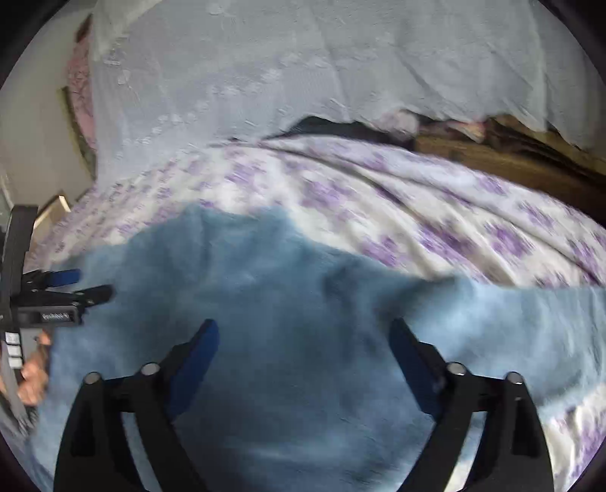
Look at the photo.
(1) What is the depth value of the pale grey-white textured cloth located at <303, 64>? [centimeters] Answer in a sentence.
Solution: From the viewpoint of this photo, the pale grey-white textured cloth located at <303, 64> is 38.8 cm away.
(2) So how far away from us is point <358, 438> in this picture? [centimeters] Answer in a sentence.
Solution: The estimated depth of point <358, 438> from the camera is 9.0 cm.
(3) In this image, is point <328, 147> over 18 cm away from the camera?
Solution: Yep
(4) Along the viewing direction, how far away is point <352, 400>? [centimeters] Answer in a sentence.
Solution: Seen from the camera, point <352, 400> lies at a depth of 10.7 cm.
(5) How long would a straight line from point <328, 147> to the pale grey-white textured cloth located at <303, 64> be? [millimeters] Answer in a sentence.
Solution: The actual distance between point <328, 147> and the pale grey-white textured cloth located at <303, 64> is close to 262 mm.
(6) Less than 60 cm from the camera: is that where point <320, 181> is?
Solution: Yep
